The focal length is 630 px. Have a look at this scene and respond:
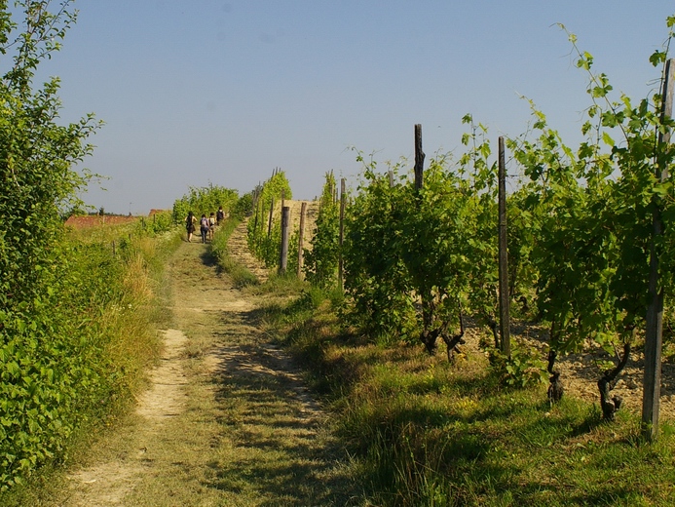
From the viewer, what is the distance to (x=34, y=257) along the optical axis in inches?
189

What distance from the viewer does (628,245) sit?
374 cm

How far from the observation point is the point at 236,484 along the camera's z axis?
517 cm

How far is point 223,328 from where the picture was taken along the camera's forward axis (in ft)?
39.9

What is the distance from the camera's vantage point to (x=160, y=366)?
30.2 feet

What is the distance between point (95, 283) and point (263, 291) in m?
8.14

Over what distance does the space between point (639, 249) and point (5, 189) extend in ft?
13.8

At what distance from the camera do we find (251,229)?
31502mm

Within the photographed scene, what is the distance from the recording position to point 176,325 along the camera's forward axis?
1207cm

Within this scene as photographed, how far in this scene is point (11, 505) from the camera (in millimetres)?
4449

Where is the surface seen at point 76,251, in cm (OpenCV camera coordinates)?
(-228, -2, 559)

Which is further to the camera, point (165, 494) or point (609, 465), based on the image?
point (165, 494)

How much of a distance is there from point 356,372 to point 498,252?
2278 millimetres

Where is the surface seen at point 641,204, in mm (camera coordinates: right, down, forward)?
(1819, -295, 3730)

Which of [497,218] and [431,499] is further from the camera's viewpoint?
[497,218]

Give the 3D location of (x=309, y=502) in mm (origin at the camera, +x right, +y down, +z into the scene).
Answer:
(-213, 1880, 4782)

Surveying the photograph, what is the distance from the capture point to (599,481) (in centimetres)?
383

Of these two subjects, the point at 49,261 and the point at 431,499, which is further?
the point at 49,261

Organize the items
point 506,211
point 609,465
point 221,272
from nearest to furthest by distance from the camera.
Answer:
point 609,465 < point 506,211 < point 221,272

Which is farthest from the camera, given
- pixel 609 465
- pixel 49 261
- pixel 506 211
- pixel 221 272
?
pixel 221 272

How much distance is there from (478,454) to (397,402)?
1454mm

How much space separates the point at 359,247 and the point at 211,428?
3.52m

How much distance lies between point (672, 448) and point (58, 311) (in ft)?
15.4
